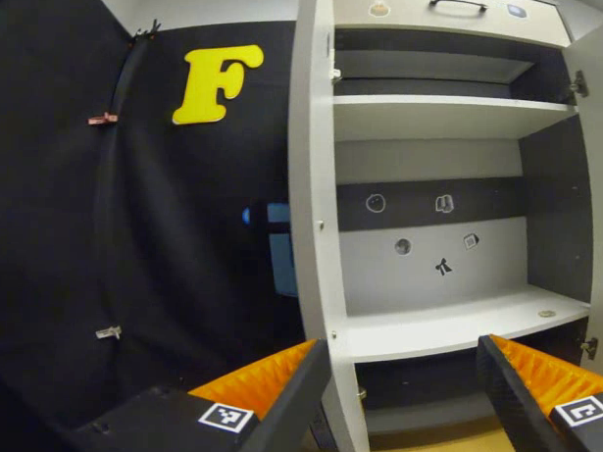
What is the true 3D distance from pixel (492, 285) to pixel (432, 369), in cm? The actual distance between pixel (492, 285) and pixel (432, 369) is close to 29.4 cm.
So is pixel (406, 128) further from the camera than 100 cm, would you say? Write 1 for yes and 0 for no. 0
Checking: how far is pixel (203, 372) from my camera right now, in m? The range from the camera to pixel (203, 372) is 0.920 m.
